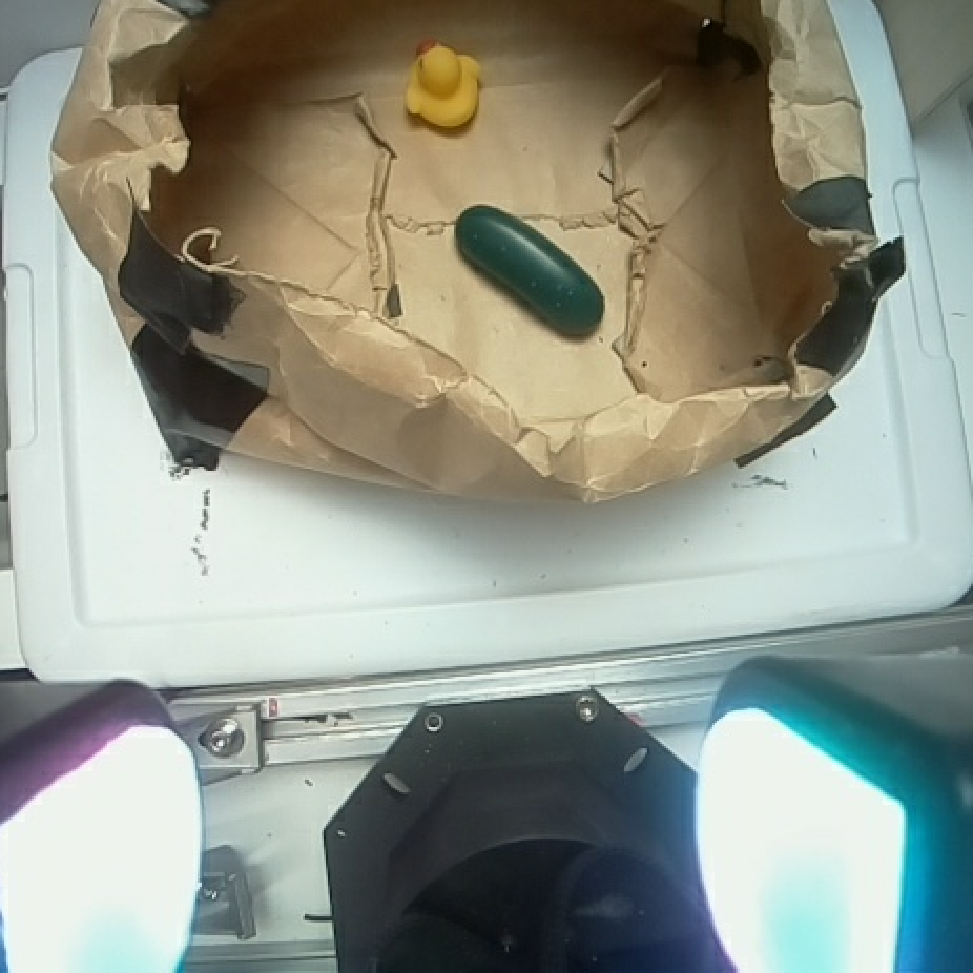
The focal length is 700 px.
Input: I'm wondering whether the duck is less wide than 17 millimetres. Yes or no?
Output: no
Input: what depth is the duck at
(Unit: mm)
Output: 281 millimetres, roughly.
